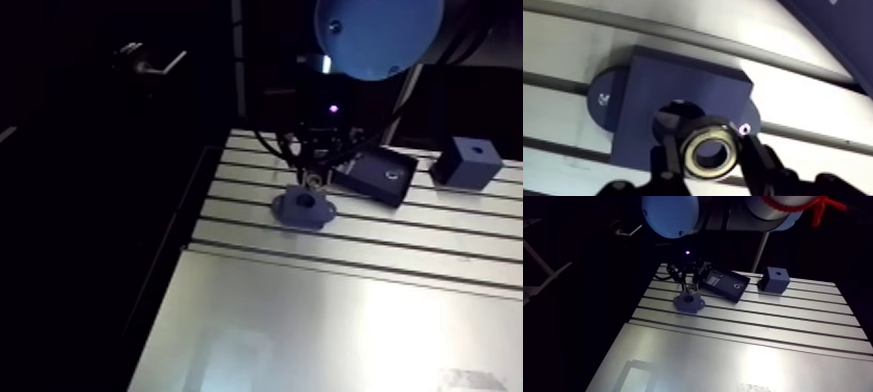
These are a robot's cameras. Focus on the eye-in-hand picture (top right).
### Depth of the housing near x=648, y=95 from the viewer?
approximately 206 millimetres

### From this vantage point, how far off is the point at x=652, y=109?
approximately 211 millimetres

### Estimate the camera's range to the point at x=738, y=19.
approximately 221 millimetres

